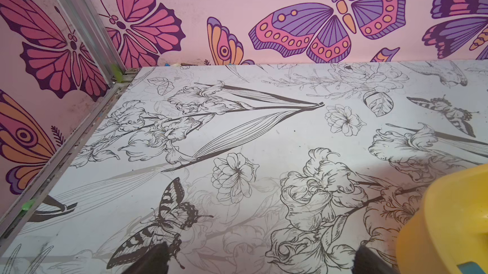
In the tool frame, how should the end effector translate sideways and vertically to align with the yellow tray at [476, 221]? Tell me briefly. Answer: It's 200 millimeters right and 50 millimeters down.
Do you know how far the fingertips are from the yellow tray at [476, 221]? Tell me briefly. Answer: It's 218 millimeters.
